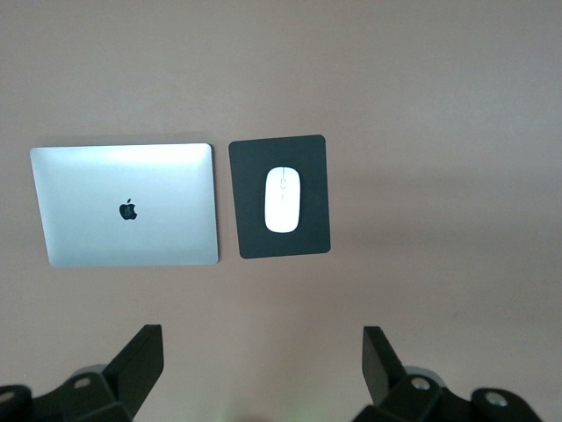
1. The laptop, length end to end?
Estimated 30.4cm.
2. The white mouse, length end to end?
Estimated 11.1cm.
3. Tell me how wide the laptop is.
roughly 21.0cm
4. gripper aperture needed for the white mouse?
The white mouse: about 5.7cm.
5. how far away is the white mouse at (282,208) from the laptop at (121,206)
Straight line: 27.7cm.
